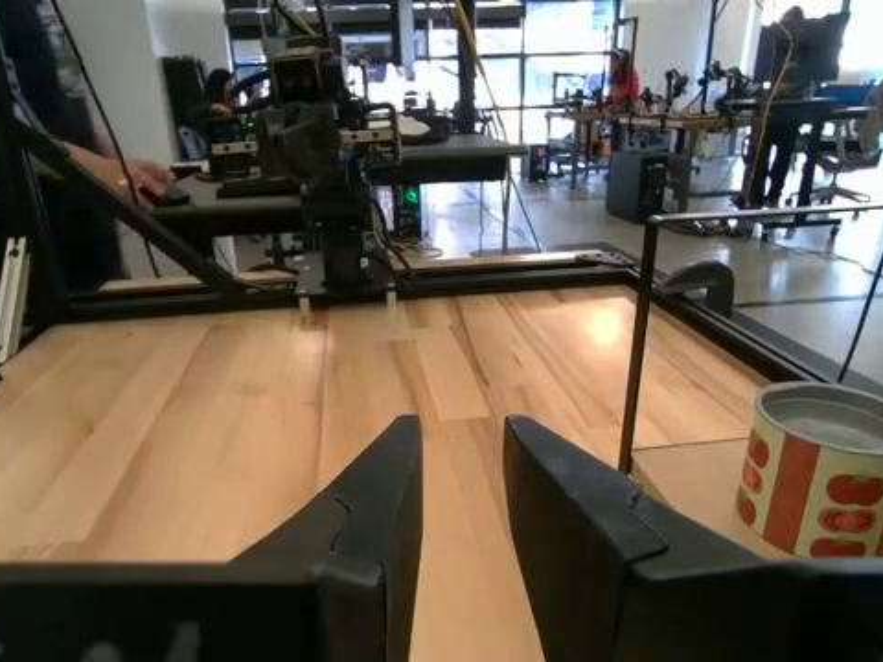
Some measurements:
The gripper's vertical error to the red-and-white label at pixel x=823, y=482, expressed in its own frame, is 9.0 cm down.
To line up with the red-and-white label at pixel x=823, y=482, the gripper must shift right.
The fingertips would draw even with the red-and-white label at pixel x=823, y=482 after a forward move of 11.6 cm.
